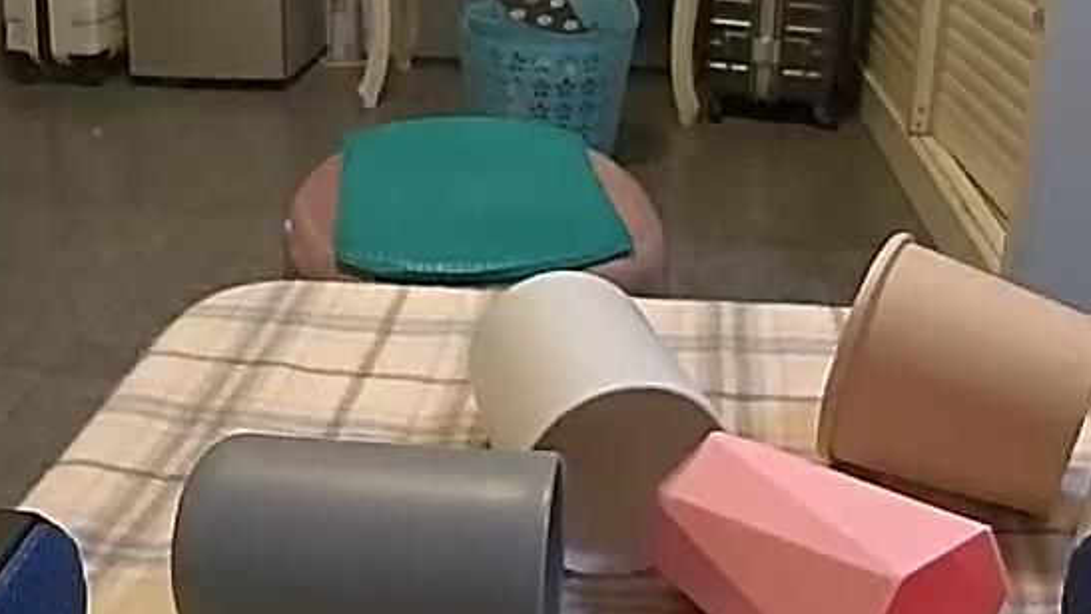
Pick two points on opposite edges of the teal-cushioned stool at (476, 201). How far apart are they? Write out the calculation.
Actual span ≈ 25.3 cm
Endpoints: (295, 193), (654, 209)
Span in the image = √((654 - 295)² + (209 - 193)²) = 359 px
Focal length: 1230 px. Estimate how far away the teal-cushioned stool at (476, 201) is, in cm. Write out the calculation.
Depth = focal length · actual span / span in the image = 1230 · 25.3 / 359 = 86.7 cm
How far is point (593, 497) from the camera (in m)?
0.38
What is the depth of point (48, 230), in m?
2.00
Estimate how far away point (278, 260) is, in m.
1.92
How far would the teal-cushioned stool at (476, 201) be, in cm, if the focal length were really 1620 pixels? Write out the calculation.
Depth = focal length · actual span / span in the image = 1620 · 25.3 / 359 = 114.2 cm
